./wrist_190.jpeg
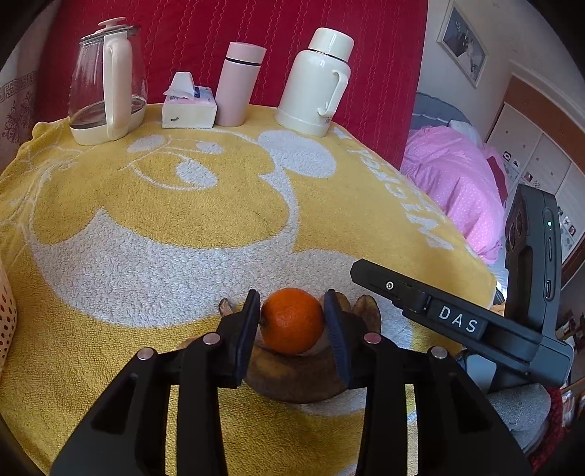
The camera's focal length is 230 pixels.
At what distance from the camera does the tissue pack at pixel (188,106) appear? That's 29.0 centimetres.
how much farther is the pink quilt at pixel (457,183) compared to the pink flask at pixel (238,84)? The pink quilt at pixel (457,183) is farther by 61.3 centimetres.
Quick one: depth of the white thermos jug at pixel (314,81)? About 35.7 centimetres from the camera.
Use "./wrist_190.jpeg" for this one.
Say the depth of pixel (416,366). 6.4 centimetres.
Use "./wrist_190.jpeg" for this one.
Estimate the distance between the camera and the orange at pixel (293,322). 10.5 centimetres or so.
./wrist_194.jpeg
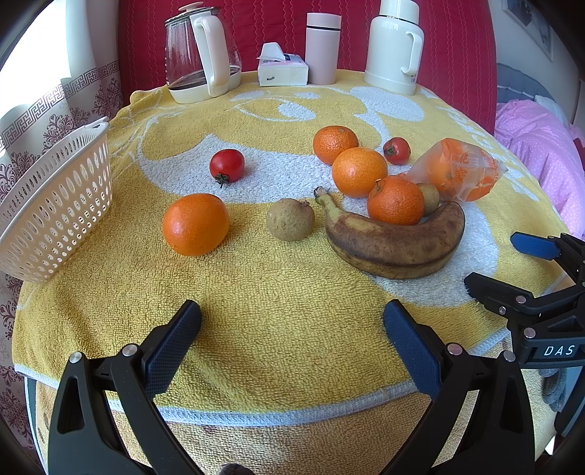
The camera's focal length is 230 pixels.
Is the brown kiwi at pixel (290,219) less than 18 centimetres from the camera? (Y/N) Y.
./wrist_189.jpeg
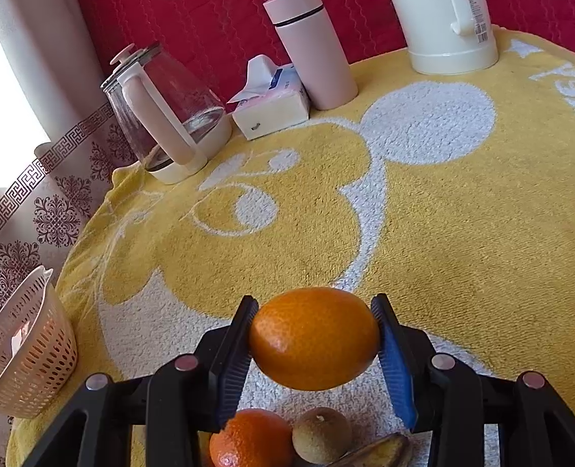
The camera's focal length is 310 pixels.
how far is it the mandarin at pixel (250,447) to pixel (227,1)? Looks like 85.9 centimetres.
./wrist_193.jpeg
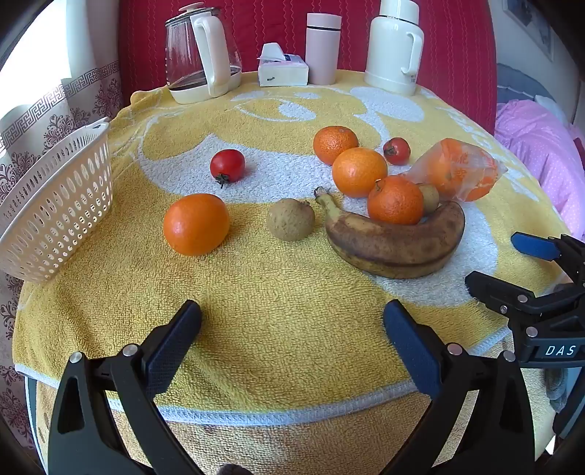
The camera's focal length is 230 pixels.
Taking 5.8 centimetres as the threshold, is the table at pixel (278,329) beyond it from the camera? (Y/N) Y.
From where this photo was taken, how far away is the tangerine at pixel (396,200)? I'd say 12.2 centimetres.
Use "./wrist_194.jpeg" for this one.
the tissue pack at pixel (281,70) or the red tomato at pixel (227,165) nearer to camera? The red tomato is closer.
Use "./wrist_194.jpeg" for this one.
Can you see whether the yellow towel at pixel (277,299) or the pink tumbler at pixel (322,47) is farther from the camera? The more distant is the pink tumbler.
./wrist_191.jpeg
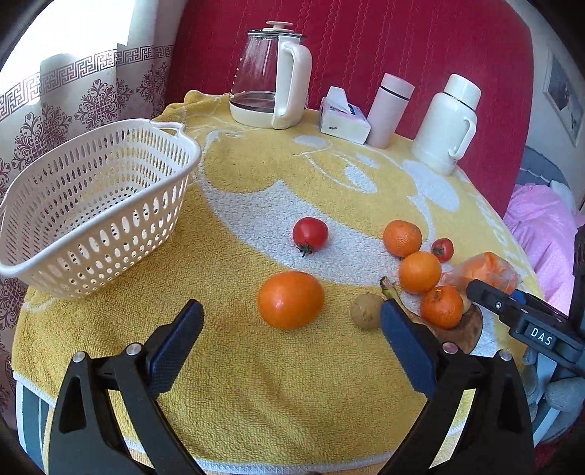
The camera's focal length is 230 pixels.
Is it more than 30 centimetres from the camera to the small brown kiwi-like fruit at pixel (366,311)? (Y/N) N.
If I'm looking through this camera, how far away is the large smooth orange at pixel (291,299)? That's 12.4 centimetres.
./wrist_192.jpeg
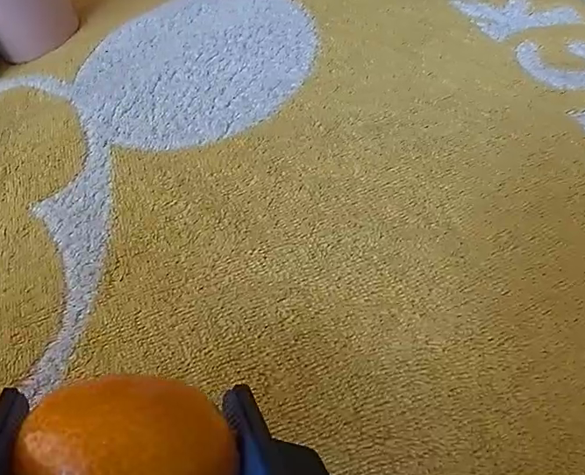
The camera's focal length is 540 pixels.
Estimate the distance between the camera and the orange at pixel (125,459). Somewhere near 8.5 centimetres.
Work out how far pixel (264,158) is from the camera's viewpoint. I'd estimate 20.9 centimetres.
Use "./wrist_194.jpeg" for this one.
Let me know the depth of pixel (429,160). It's 13.4 centimetres away.
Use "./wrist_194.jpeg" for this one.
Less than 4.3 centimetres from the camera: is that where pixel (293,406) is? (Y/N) N.
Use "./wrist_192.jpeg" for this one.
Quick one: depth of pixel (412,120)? Estimated at 20.9 centimetres.
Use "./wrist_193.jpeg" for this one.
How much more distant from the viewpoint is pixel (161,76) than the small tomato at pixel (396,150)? That's about 38.7 centimetres.
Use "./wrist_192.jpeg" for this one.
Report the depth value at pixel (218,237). I'd estimate 18.6 centimetres.
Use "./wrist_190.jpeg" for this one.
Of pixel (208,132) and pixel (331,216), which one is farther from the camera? Probably pixel (208,132).
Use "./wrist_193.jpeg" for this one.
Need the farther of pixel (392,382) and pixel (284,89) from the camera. Pixel (284,89) is more distant.
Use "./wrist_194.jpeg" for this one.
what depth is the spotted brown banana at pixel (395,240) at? Depth: 10.9 centimetres.
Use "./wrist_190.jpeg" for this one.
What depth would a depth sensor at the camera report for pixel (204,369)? The depth is 6.0 centimetres.
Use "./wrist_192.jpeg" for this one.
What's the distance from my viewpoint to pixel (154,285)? Approximately 17.6 centimetres.
